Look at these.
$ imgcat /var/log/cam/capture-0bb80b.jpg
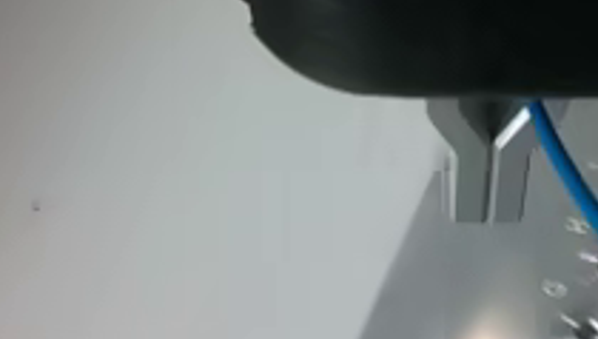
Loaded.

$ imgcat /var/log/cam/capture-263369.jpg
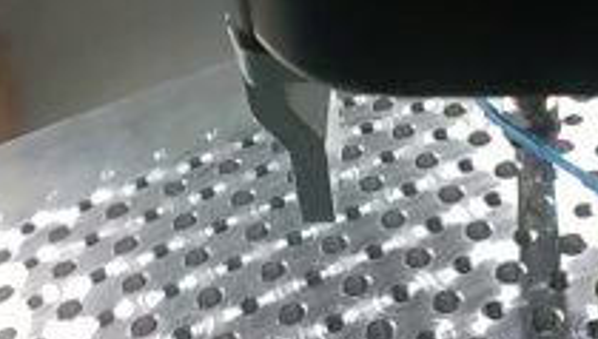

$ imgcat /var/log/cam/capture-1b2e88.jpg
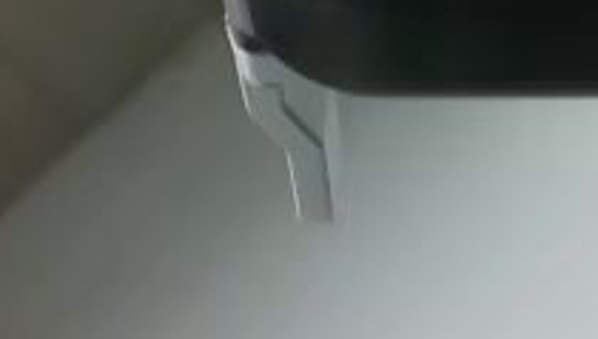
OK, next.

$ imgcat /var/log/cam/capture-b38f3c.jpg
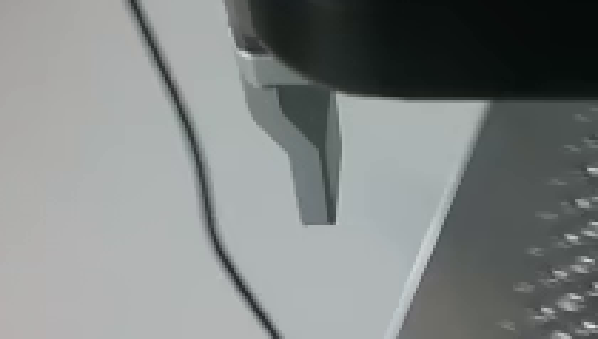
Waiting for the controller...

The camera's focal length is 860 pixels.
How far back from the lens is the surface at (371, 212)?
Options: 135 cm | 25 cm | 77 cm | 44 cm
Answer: 44 cm
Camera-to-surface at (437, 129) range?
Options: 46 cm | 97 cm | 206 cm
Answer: 46 cm
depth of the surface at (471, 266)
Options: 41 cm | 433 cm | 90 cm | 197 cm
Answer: 41 cm
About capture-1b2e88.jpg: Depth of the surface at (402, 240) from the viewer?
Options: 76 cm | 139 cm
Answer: 139 cm
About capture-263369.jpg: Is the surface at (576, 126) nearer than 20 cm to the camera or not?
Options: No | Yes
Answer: No
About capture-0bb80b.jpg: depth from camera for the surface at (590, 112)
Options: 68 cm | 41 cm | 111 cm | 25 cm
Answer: 25 cm
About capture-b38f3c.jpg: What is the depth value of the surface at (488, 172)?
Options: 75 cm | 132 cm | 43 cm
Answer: 43 cm
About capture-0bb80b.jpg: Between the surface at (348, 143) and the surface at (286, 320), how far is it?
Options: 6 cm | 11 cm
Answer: 6 cm
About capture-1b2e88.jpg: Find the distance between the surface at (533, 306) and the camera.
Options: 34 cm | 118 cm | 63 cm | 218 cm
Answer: 118 cm
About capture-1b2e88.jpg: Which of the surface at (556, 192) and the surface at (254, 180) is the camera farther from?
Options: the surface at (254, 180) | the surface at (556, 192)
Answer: the surface at (254, 180)
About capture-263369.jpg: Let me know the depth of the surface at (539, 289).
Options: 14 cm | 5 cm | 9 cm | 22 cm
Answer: 22 cm
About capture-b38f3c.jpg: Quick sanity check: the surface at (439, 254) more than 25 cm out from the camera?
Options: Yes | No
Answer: Yes
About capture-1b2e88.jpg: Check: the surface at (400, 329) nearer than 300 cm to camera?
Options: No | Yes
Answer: Yes
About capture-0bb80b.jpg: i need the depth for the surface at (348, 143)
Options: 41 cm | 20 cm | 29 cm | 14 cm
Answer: 29 cm
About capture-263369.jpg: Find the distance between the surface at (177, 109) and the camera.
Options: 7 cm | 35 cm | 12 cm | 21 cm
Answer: 35 cm
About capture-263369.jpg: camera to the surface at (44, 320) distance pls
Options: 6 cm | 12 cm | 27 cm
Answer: 27 cm
